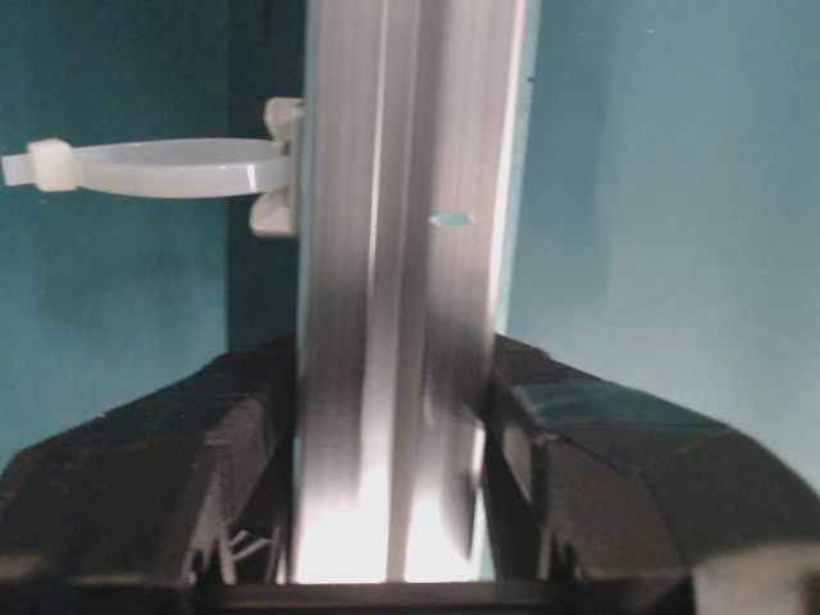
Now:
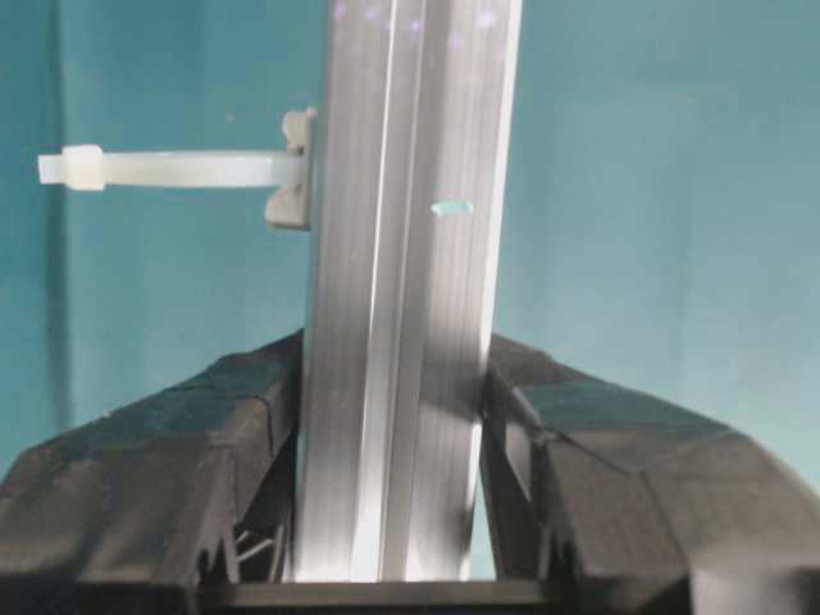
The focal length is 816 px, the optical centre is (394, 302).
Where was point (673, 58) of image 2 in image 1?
out of view
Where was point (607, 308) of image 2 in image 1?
out of view
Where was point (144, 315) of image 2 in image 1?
out of view
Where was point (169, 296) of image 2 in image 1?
out of view
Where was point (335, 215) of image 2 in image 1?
moved
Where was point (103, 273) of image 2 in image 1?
out of view
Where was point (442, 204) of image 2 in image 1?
moved
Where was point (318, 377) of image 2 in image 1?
moved
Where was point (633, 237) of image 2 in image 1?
out of view
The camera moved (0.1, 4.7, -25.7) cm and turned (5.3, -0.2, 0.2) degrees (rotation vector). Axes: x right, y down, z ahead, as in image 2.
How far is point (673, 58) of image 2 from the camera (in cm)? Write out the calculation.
In image 1: out of view, so can't triangulate
Depth ≈ 40.5 cm
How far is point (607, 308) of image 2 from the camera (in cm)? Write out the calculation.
In image 1: out of view, so can't triangulate
Depth ≈ 42.5 cm
